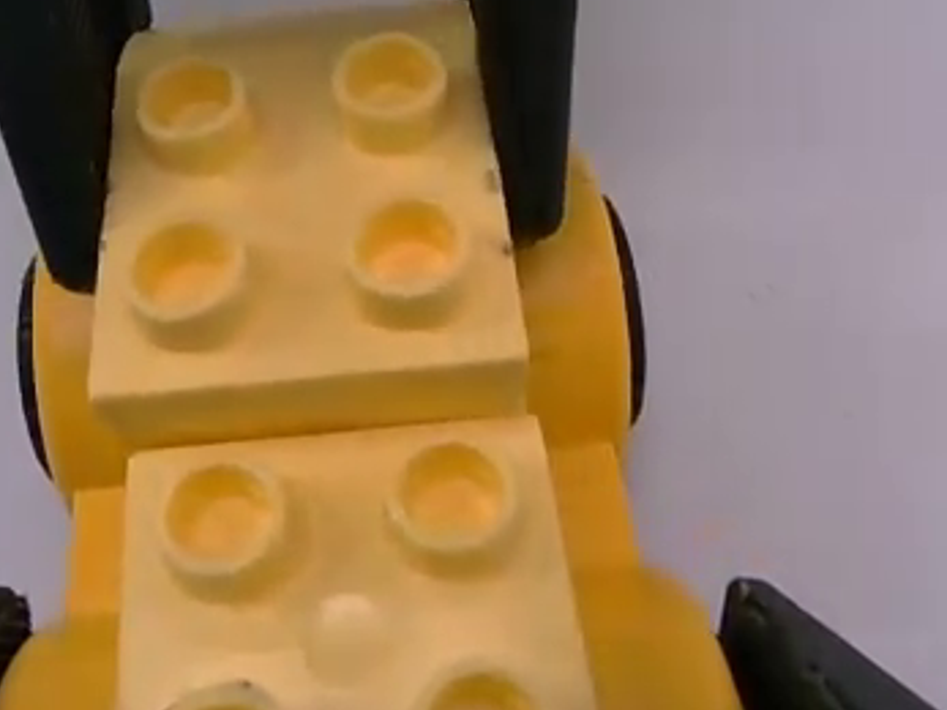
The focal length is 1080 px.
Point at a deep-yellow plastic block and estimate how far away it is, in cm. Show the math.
Location: (309, 274)
Edges: (105, 241), (502, 206)
Apparent size = sqrt((502 - 105)^2 + (241 - 206)^2) = 399 px
Actual size ≈ 3.1 cm
Distance from the camera = focal length * actual size / apparent size = 1080 * 3.1 / 399 = 8.4 cm
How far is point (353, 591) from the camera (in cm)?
7.1
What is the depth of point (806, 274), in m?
0.133
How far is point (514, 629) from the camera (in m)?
0.069
